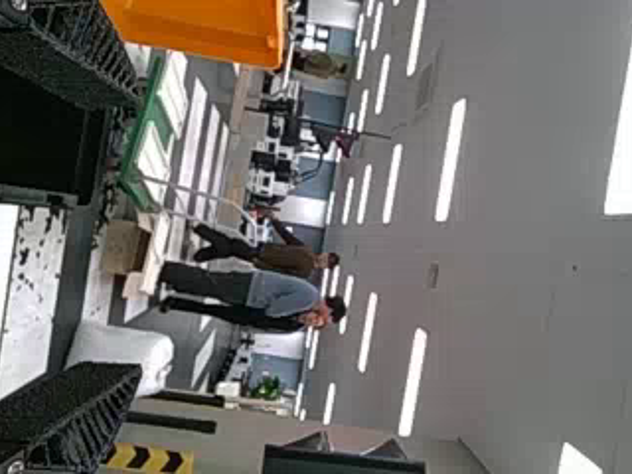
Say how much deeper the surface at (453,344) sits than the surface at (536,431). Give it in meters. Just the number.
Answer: 1.30
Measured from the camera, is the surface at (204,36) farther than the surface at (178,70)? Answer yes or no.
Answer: No
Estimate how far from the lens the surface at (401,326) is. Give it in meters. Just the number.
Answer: 5.33
